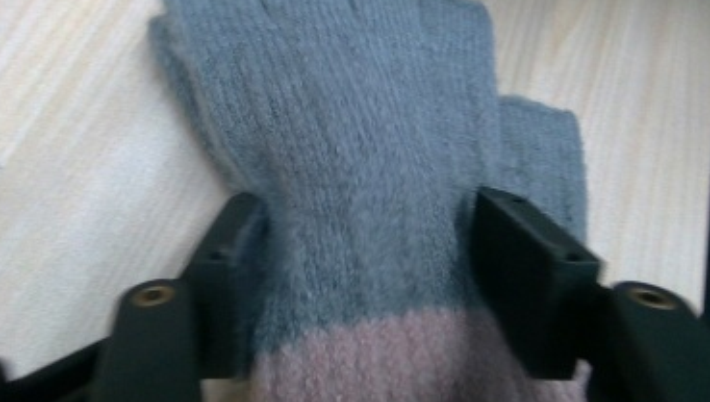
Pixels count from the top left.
Find the distance between point x=614, y=212 and the camera. Answer in a sentence.
That's 0.138 m.
What's the camera depth reading for the glove @ x=362, y=156? Tell me briefly.
0.091 m.
Depth check: is point x=655, y=39 in front of point x=25, y=320 from the camera's point of view? Yes or no?
no
How far back from the lens is point x=355, y=143? Answer in a sentence.
It's about 0.092 m away.
Give me the range from the camera to point x=131, y=283. Answer in a sentence.
It's 0.101 m away.
